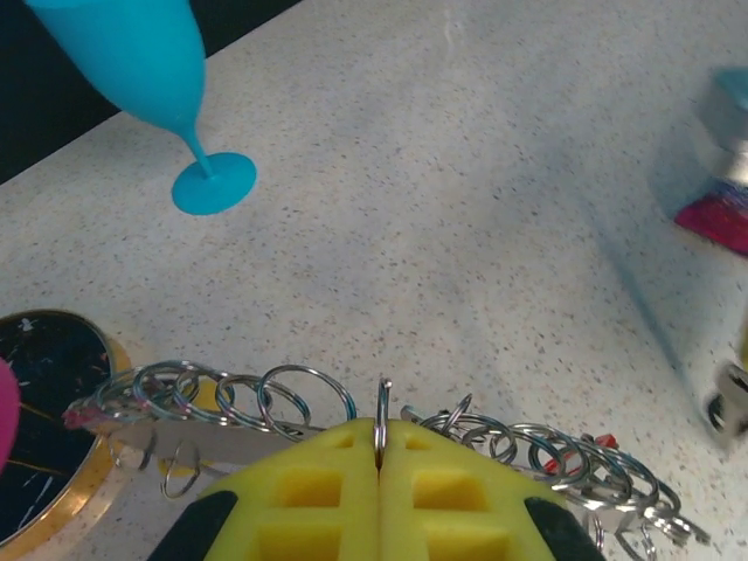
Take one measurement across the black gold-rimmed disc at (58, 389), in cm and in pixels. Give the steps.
Physical size ~ 13.6 cm
Edge pixels: (58, 311), (58, 530)
Size in the image = 530 - 311 = 219 px
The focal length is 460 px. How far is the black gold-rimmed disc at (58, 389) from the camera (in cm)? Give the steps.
Depth = focal length * physical size / size in the image = 460 * 13.6 / 219 = 28.6 cm
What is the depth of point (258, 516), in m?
0.060
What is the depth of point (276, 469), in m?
0.071
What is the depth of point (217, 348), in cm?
30.1
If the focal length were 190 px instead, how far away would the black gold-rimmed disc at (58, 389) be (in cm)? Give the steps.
Depth = focal length * physical size / size in the image = 190 * 13.6 / 219 = 11.8 cm
